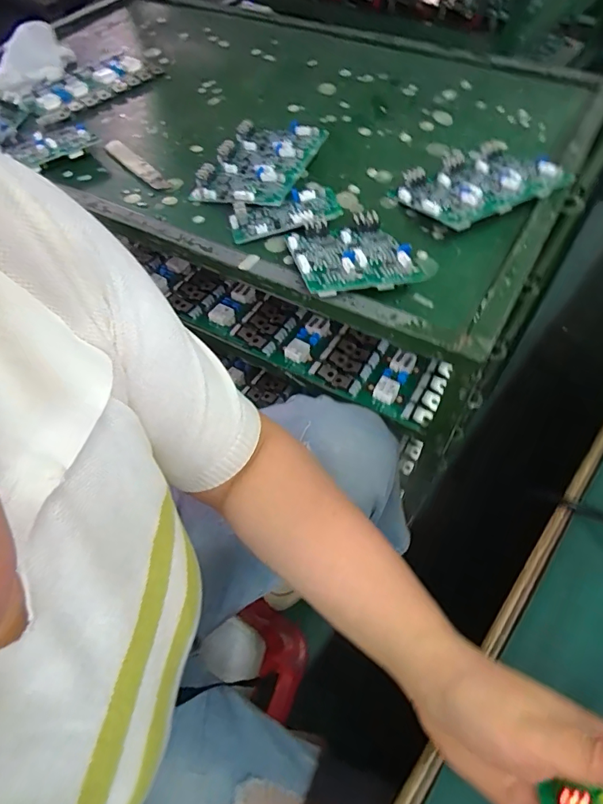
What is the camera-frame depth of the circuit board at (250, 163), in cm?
49.9
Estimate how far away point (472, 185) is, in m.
0.450
